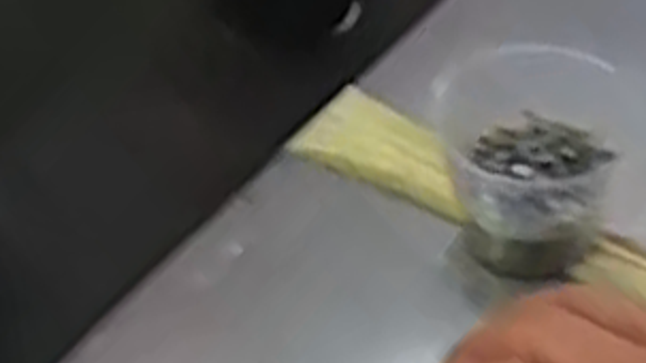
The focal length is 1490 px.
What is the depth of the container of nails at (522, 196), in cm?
48.1
